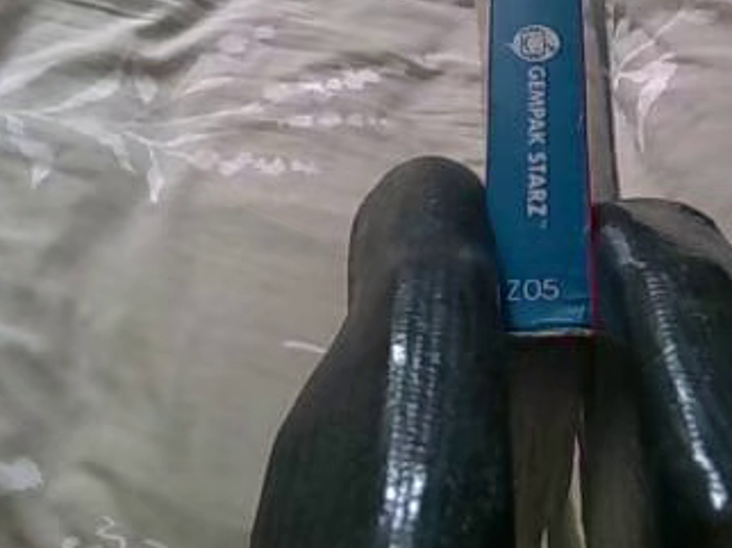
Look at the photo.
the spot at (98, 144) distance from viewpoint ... 474 mm
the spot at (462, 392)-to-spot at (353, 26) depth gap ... 469 mm
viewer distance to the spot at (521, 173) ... 88 mm
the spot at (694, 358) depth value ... 65 mm
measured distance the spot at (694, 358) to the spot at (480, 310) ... 17 mm
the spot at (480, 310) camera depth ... 73 mm
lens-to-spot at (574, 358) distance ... 83 mm
